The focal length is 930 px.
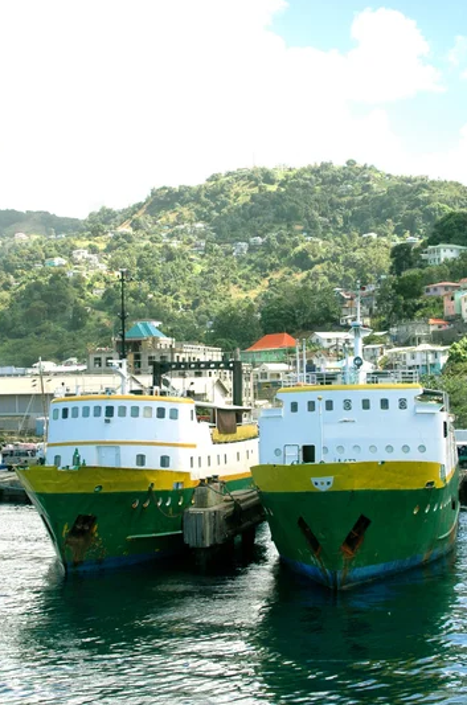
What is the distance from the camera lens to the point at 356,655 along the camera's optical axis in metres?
25.7

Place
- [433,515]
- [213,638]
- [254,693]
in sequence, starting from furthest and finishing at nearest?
1. [433,515]
2. [213,638]
3. [254,693]

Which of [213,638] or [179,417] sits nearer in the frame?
[213,638]

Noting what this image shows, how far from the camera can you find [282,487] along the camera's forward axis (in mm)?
32545

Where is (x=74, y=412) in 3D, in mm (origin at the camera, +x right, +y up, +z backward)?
(-6767, -2544, -39873)

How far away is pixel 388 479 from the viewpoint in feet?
105

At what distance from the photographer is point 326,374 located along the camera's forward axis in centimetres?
3667

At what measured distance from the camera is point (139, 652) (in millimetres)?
26348

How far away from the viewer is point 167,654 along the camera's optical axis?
26064 mm

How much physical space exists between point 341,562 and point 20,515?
30.8 m

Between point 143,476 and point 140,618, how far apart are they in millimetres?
8061

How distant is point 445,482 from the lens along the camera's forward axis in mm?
36131

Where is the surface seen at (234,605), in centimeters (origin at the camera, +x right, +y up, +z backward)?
(4, -848, -3148)

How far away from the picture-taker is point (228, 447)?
48681 millimetres

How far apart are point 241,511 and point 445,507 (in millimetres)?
9376

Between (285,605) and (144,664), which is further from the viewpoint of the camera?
(285,605)

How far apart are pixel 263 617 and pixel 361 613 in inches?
121

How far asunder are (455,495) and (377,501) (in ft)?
40.1

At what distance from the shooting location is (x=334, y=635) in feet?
89.7

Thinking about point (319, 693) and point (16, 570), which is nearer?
point (319, 693)

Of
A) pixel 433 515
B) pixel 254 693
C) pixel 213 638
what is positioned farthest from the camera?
pixel 433 515

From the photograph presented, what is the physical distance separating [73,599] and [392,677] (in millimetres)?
12981

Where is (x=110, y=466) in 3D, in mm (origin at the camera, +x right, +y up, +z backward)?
(-4977, -4608, -37871)
